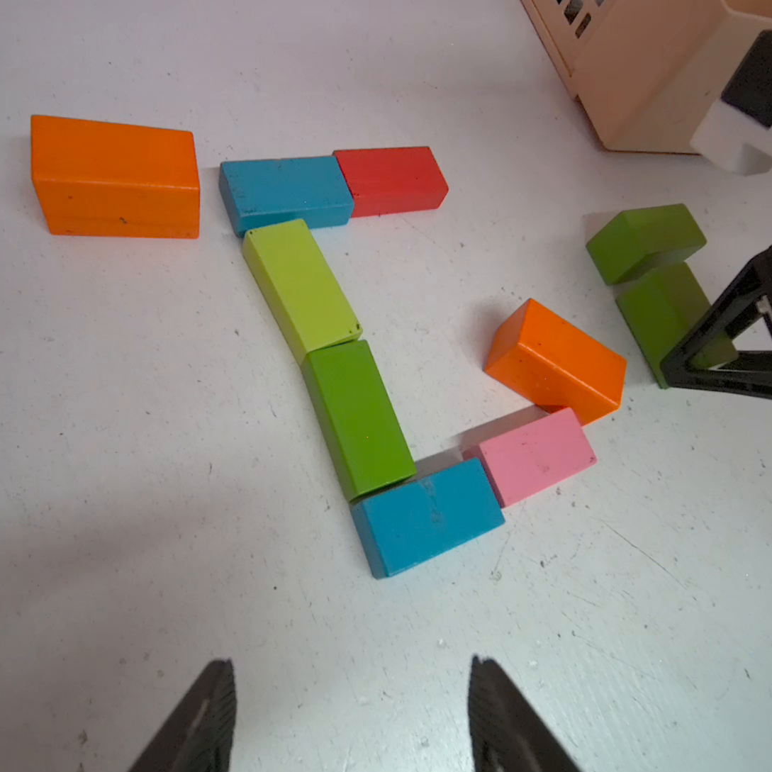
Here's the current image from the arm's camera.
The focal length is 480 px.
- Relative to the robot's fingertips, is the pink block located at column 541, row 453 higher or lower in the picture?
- higher
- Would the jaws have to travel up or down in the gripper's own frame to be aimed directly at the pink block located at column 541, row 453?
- down
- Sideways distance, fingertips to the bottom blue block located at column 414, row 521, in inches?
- 1 inch to the right
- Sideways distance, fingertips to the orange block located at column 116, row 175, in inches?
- 4 inches to the left
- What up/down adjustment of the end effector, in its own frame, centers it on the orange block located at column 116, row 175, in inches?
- 3 inches up
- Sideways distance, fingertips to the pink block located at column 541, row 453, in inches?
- 4 inches to the right
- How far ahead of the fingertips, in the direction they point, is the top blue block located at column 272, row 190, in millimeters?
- around 182 millimeters
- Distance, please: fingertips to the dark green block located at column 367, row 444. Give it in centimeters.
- around 11 centimeters
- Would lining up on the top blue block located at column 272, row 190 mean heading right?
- no
